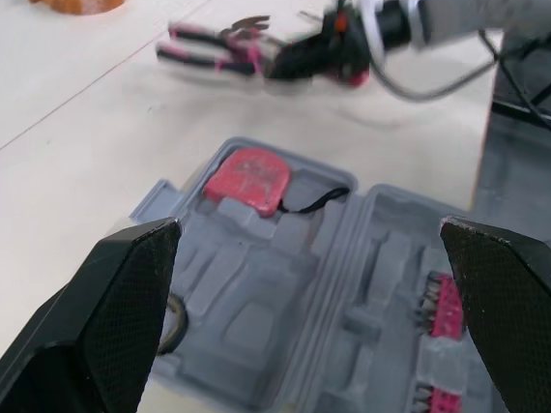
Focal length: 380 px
What's the difference between how far the point at <442, 169> is and how far the point at <158, 339> is from the camera? [inches] Leave out the unit.
10.7
delta depth the point at <86, 109> vs the point at <514, 20>? [inches] Leave out the unit.
3.6
Which one's nearer, the point at <190, 86> or the point at <138, 240>?
point at <138, 240>
Distance of the point at <130, 56> from the lens? [inches] Leave out the unit.
17.9
Checking: how far is the point at <190, 86> from the point at <130, 56>? [inches] Leave out the unit.
4.1
Work out how far the point at <514, 20> is from the point at <138, 240>. [inches] Leave out the unit.
13.8
Could you tell me how far apart the point at <442, 169> and the point at <158, 339> really are? [inches] Leave out the unit.
13.2
